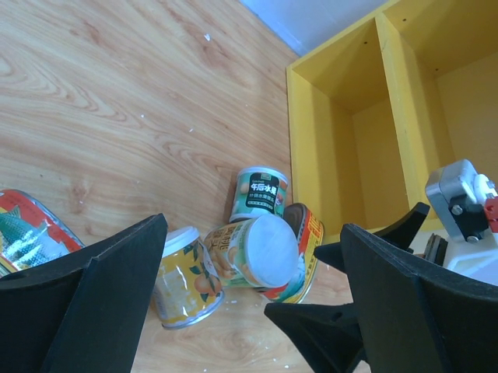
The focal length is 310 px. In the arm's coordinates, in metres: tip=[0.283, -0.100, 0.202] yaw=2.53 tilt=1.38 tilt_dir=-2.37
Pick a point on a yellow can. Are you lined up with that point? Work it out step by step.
Yellow can: pixel (189, 293)
Going straight down, the gripper lands at: (106, 269)
Offset right in the picture ~ 0.052 m
Offset up in the picture ~ -0.020 m
Picture right, in the arm's axes = (cos(yaw), sin(yaw)) = (cos(2.53), sin(2.53)) = (-0.819, 0.574)
Picture up, in the arm's axes = (-sin(yaw), cos(yaw)) = (-0.574, -0.819)
Move = offset right * picture right + offset up * picture up = 0.052 * (-0.819, 0.574) + (-0.020) * (-0.574, -0.819) = (-0.031, 0.046) m
Target = tip + move = (0.283, -0.100) + (-0.031, 0.046) = (0.252, -0.054) m
Distance to move = sqrt((-0.031)**2 + 0.046**2) = 0.055 m
Lined up (within 0.02 m)? 0.055 >= 0.02, so no
